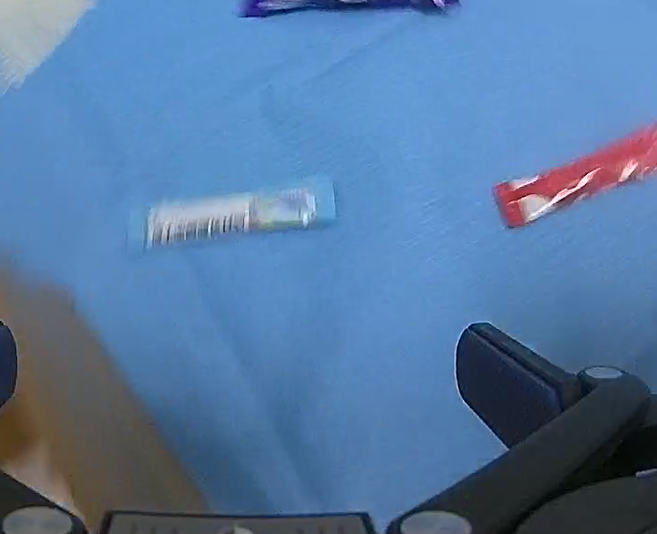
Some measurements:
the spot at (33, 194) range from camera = 0.352 metres
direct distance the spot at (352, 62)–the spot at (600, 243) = 0.162 metres
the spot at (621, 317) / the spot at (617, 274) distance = 0.021 metres
